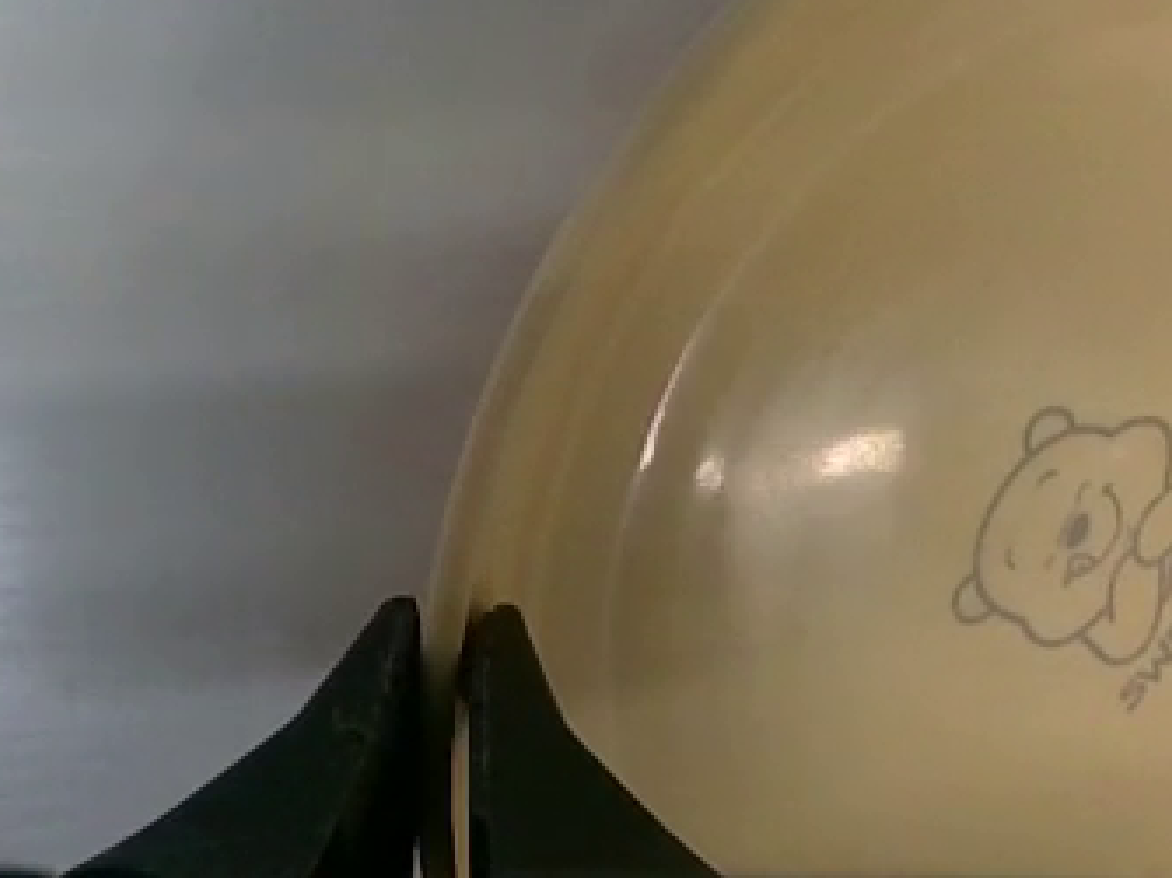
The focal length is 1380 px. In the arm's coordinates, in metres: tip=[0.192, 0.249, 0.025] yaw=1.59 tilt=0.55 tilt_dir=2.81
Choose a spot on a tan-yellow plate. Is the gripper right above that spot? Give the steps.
Tan-yellow plate: pixel (1026, 452)
Spot straight below the gripper: (425, 570)
Offset right in the picture ≈ 0.074 m
Offset up in the picture ≈ 0.013 m
Picture right, in the arm's axes = (cos(yaw), sin(yaw)) = (cos(1.59), sin(1.59)) = (-0.019, 1.000)
Picture up, in the arm's axes = (-sin(yaw), cos(yaw)) = (-1.000, -0.019)
Move = offset right × picture right + offset up × picture up = 0.074 × (-0.019, 1.000) + 0.013 × (-1.000, -0.019) = (-0.014, 0.074) m
Target = tip + move = (0.192, 0.249) + (-0.014, 0.074) = (0.178, 0.323) m
Distance to move = √((-0.014)² + 0.074²) = 0.075 m
Lined up (within 0.02 m)? 0.075 ≥ 0.02, so no
